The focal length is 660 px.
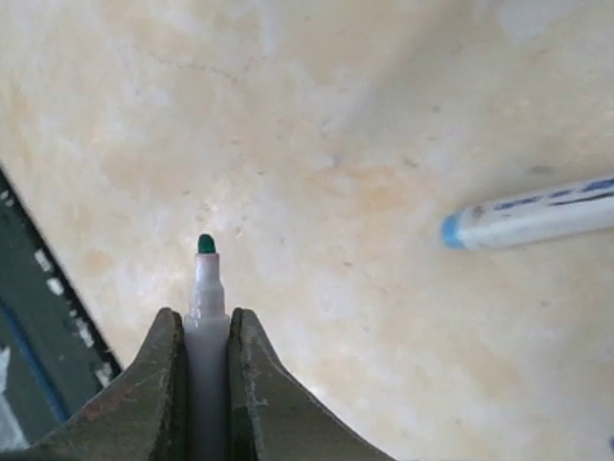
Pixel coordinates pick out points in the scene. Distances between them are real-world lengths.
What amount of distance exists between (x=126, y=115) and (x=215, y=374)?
7.78 inches

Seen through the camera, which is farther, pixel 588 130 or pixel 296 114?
pixel 296 114

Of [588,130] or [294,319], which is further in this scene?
[294,319]

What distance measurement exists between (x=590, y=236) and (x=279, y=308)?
4.51 inches

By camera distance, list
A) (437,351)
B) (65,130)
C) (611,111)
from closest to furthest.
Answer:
(611,111) < (437,351) < (65,130)

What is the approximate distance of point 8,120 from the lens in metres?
0.348

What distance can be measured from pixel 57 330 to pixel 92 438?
0.303 meters

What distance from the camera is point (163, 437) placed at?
0.258 ft

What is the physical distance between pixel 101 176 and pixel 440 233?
0.559ft

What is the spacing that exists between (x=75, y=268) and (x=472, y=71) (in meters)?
0.231

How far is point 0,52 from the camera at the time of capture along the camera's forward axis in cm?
33.8

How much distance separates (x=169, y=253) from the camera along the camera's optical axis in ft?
0.941

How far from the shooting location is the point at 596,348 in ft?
0.611

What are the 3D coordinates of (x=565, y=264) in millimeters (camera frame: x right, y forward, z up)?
(69, 186, -9)

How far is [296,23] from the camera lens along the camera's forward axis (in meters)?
0.222

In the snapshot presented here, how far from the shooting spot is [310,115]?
8.90 inches

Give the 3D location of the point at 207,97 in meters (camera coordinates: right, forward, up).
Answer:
(-0.039, 0.252, 0.051)

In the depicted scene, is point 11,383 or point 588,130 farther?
point 11,383

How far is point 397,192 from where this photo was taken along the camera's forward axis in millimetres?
212

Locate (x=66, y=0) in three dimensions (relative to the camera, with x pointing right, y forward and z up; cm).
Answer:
(-11.1, 29.4, 10.6)

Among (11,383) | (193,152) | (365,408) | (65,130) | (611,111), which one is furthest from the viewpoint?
(11,383)

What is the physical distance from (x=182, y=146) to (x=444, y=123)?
0.373ft

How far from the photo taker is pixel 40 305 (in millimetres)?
362
